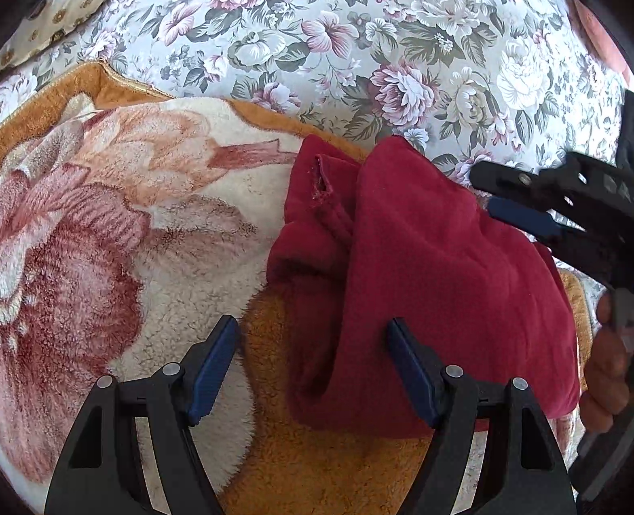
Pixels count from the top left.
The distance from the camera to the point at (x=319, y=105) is 9.9in.
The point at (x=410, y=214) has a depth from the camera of 6.4in.
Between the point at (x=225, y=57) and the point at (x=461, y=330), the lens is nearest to the point at (x=461, y=330).
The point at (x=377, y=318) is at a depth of 4.5in.
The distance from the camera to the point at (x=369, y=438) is 4.2in.
